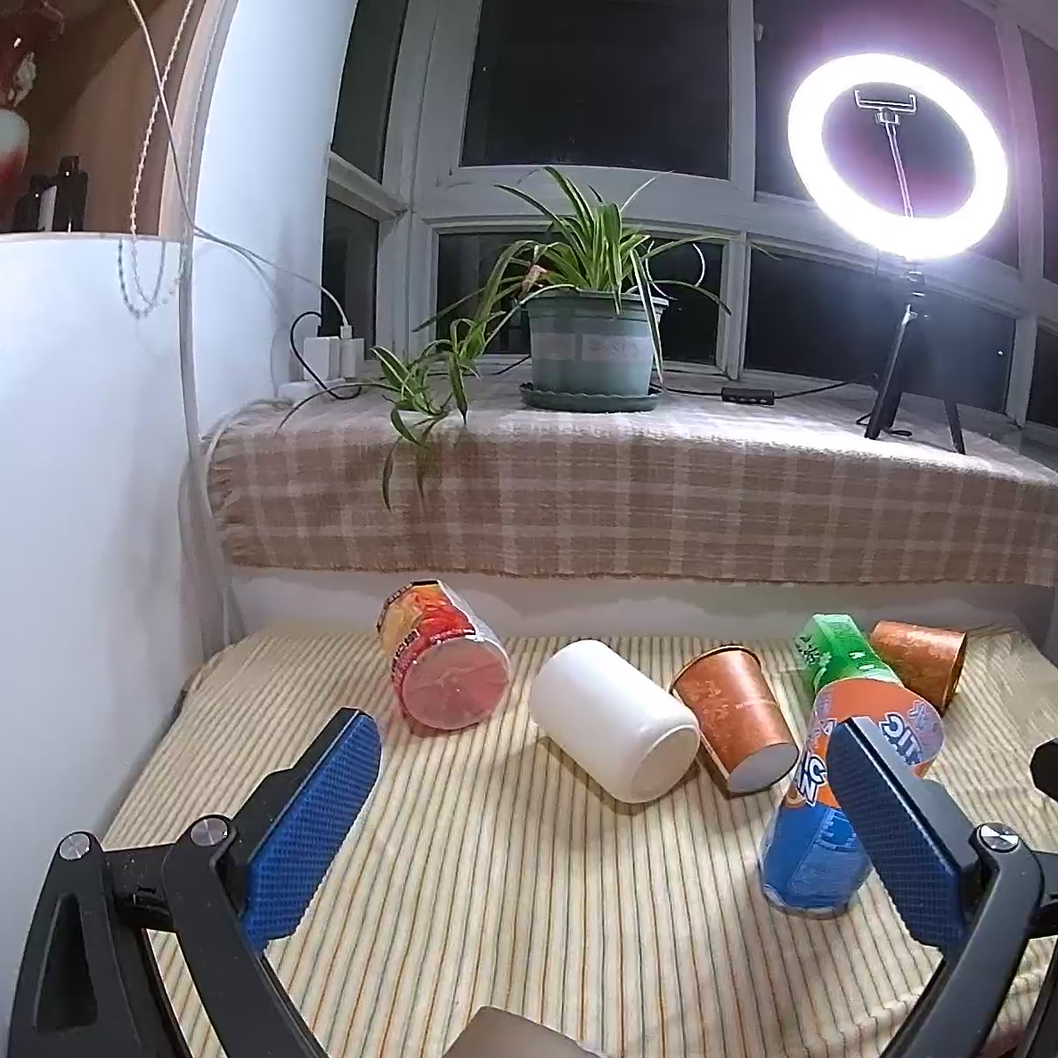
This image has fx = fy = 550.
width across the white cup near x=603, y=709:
7 centimeters.
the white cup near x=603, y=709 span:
11 centimeters.
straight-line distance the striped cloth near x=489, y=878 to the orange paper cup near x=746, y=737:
17 centimeters.
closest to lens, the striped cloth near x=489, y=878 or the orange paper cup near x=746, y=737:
The striped cloth.
